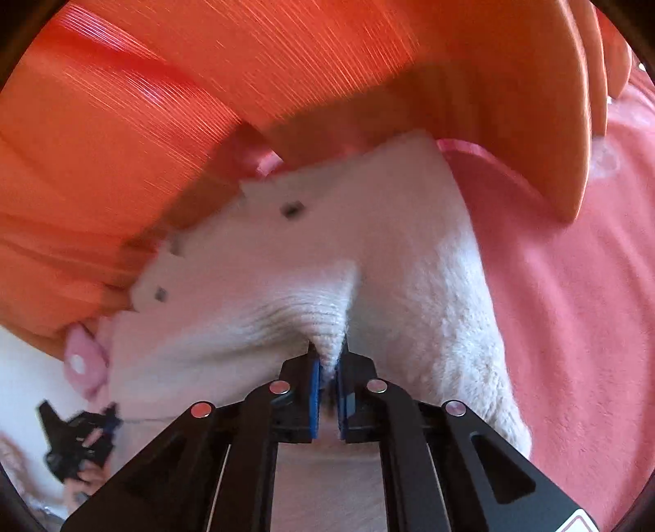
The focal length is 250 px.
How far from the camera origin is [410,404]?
0.226 ft

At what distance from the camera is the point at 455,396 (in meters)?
0.08

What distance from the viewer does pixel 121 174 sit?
18.3 centimetres

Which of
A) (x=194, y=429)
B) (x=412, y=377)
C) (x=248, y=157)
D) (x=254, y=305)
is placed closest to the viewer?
(x=194, y=429)

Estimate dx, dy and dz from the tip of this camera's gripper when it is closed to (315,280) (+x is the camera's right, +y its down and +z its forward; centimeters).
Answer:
(-0.7, -3.2, 0.1)

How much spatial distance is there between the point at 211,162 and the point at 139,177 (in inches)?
3.36

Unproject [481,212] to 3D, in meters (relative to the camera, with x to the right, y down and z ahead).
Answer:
(0.105, -0.040, 0.146)

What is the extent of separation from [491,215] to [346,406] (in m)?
0.15

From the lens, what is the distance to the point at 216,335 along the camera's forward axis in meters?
0.14

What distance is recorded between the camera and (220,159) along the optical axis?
0.21 meters

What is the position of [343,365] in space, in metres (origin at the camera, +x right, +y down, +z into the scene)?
(0.006, 0.037, 0.094)

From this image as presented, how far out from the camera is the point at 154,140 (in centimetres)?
16.9

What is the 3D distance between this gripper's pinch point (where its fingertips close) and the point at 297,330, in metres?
0.02

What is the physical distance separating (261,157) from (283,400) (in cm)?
21.2

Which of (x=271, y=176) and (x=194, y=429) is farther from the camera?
(x=271, y=176)

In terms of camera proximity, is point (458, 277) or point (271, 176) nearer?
point (458, 277)

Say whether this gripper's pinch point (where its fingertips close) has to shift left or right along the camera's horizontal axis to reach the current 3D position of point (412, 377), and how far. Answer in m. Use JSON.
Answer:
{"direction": "right", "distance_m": 0.035}

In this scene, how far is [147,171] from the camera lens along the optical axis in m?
0.19

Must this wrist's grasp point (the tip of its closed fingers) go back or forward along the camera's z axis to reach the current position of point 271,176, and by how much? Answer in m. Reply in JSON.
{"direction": "forward", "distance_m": 0.098}

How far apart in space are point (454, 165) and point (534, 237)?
3.34 inches

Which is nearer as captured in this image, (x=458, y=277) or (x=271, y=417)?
(x=271, y=417)

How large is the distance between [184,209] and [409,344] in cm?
26.8

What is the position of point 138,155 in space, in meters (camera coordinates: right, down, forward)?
(-0.185, -0.113, 0.175)

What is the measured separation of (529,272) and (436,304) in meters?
0.07

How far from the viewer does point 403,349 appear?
10.3 cm

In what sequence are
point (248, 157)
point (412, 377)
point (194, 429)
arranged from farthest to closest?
point (248, 157)
point (412, 377)
point (194, 429)

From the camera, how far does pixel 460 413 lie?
0.06 m
